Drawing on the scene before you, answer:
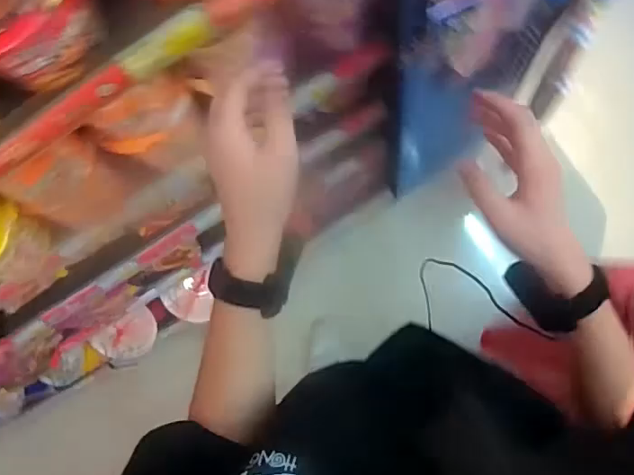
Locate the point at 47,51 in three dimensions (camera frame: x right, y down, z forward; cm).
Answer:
(-21.8, -14.2, 38.9)

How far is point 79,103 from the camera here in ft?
1.541

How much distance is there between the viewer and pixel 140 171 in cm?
68.8

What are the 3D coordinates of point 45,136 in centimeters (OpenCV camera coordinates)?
(-25.7, -8.7, 47.2)

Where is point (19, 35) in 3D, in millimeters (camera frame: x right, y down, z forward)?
(-228, -145, 356)

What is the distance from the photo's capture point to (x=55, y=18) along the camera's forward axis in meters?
0.368

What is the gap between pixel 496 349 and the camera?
1484 millimetres

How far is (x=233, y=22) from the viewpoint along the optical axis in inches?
20.02

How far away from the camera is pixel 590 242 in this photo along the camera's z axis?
1.386 m

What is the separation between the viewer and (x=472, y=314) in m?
1.414

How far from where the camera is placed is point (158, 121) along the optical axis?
23.63 inches

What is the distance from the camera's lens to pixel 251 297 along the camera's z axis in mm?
403
